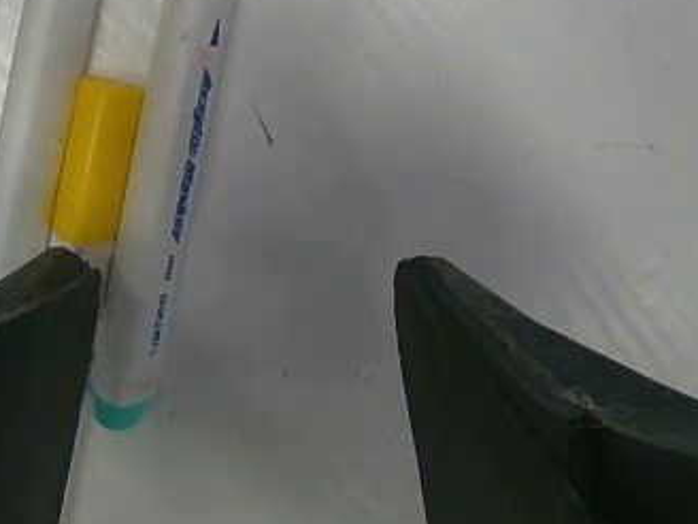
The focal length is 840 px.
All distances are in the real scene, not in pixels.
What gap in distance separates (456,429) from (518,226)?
0.067m

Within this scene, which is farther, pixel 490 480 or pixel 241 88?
pixel 241 88

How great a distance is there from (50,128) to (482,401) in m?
0.096

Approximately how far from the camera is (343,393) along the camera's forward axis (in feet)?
0.575

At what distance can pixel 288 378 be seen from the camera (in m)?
0.173

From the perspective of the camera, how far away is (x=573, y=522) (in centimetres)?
7.4

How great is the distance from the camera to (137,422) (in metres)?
0.169

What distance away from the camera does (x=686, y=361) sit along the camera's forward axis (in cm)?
17.9

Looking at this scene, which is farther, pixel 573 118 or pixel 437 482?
pixel 573 118

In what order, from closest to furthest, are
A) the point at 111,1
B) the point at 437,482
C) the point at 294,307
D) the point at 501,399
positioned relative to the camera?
the point at 501,399
the point at 437,482
the point at 111,1
the point at 294,307

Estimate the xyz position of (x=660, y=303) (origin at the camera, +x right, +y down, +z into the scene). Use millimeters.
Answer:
(61, 8, 175)

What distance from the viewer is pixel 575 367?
9.5 cm

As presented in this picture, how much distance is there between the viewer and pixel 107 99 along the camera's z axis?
0.486ft

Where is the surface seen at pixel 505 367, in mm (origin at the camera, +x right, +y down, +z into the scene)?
(17, 11, 94)

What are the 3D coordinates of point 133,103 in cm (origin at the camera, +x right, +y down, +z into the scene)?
(-4.1, -3.0, 15.2)

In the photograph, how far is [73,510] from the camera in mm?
178

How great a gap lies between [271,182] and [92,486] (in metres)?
0.075

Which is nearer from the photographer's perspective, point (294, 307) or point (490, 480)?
point (490, 480)

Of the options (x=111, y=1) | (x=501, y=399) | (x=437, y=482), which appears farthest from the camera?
(x=111, y=1)

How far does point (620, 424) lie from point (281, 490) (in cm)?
11.6

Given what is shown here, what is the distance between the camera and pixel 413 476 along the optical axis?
0.182 metres

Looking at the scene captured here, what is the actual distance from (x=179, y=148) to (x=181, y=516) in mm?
80
